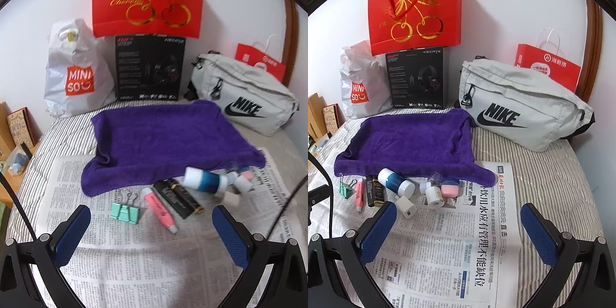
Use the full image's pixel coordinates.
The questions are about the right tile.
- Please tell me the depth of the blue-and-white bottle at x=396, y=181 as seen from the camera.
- 0.250 meters
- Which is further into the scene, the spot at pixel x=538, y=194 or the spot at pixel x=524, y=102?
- the spot at pixel x=524, y=102
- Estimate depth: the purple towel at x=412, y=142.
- 0.376 meters
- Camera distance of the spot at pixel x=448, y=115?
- 0.425 meters
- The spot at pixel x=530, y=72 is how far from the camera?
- 0.327 meters
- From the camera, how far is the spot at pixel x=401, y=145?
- 0.366 meters
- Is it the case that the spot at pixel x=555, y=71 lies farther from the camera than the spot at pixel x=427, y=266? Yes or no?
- yes
